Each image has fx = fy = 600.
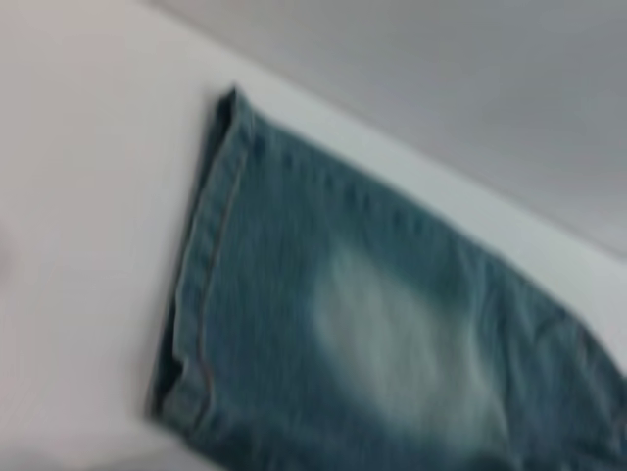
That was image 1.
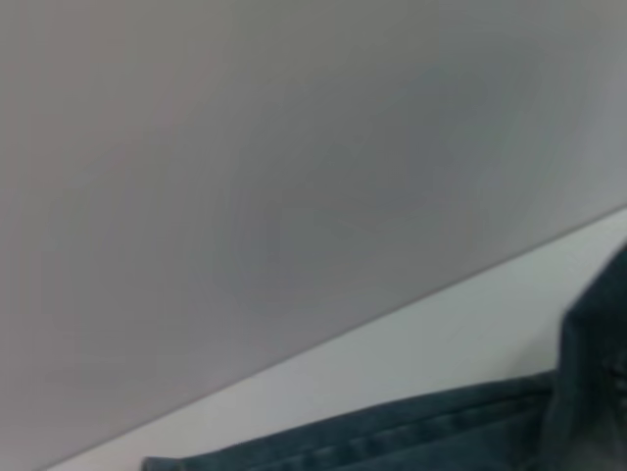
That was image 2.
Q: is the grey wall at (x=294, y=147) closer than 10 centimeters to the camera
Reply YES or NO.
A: NO
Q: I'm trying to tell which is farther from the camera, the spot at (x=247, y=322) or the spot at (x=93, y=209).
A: The spot at (x=247, y=322)
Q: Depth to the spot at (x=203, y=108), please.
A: About 27.3 centimeters
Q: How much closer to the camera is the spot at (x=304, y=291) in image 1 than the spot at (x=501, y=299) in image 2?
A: 8.3 centimeters
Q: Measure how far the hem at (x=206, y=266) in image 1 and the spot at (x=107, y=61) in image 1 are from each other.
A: About 11.2 centimeters
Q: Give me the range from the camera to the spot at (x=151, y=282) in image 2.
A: About 29.9 centimeters
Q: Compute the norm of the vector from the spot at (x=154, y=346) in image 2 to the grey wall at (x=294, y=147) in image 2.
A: About 12.8 centimeters
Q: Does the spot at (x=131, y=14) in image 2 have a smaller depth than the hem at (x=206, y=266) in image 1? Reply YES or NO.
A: YES
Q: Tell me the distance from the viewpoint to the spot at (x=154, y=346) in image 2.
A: About 31.6 centimeters
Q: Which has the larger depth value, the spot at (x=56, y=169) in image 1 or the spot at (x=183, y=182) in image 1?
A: The spot at (x=183, y=182) in image 1
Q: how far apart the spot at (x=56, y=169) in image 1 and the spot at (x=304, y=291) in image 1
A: About 13.3 centimeters
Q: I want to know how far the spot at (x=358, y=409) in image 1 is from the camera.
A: About 30.4 centimeters
